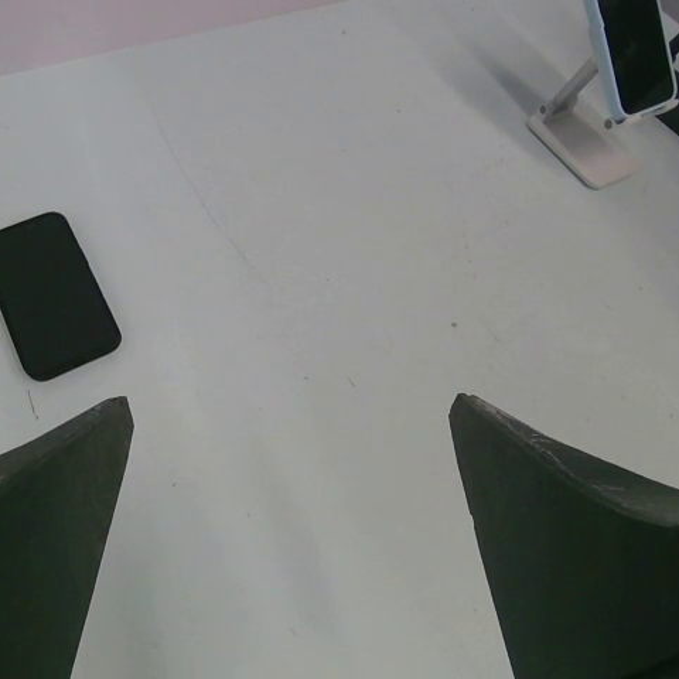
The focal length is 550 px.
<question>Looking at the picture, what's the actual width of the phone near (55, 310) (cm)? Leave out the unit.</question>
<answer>7.6</answer>
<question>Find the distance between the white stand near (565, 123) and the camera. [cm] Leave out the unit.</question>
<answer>58.6</answer>
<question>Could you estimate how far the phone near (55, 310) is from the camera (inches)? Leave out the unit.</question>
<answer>17.0</answer>
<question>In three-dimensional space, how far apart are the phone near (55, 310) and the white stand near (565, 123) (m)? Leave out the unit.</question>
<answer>0.542</answer>
